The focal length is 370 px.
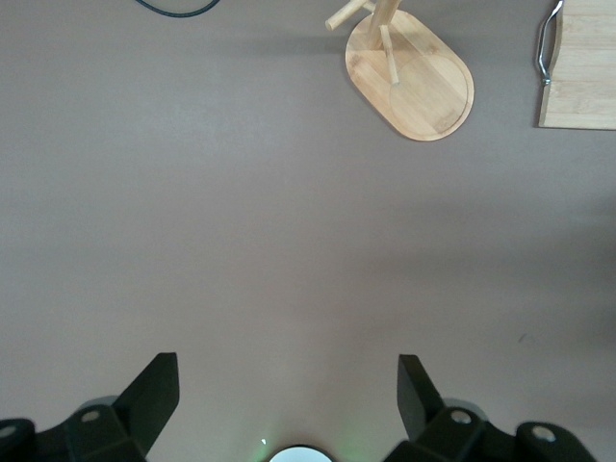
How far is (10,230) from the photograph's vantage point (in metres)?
0.66

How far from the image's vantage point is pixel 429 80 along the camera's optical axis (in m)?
0.57

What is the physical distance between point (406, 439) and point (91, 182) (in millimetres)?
725

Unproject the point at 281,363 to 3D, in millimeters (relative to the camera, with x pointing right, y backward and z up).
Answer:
(-54, -687, -236)

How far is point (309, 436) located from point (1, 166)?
2.420 feet

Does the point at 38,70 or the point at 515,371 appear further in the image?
the point at 515,371

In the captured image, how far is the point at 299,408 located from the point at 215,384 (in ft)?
0.55

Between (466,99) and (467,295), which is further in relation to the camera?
(467,295)

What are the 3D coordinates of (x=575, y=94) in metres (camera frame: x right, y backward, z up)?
(0.395, -0.554, 0.210)

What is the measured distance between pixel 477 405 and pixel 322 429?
0.29 m

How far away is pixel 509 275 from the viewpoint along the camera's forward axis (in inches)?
24.89

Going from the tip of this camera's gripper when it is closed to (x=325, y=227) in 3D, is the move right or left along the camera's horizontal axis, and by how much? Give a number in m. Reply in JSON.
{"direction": "right", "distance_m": 0.035}

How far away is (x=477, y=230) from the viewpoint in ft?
2.03

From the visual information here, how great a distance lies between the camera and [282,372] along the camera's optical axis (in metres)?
0.69

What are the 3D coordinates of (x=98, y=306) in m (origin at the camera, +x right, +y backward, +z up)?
(-0.392, -0.683, -0.132)

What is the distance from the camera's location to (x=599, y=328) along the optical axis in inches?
25.31

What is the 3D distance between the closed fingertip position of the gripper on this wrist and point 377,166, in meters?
0.49

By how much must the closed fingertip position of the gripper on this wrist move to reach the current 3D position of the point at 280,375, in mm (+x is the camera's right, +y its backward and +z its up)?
(-46, -529, -200)

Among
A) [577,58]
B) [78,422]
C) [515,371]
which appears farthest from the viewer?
[515,371]

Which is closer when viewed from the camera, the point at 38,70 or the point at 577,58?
the point at 577,58

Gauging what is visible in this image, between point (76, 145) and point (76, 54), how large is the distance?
144 mm

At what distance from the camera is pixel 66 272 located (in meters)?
0.67

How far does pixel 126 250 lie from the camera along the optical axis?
658mm

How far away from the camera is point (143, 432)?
123 mm

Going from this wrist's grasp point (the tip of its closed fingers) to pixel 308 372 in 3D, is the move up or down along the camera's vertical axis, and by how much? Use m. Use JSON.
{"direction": "down", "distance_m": 0.191}

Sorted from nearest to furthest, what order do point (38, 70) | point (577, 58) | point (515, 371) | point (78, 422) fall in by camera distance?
point (78, 422) < point (577, 58) < point (38, 70) < point (515, 371)

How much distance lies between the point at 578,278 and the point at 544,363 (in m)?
0.16
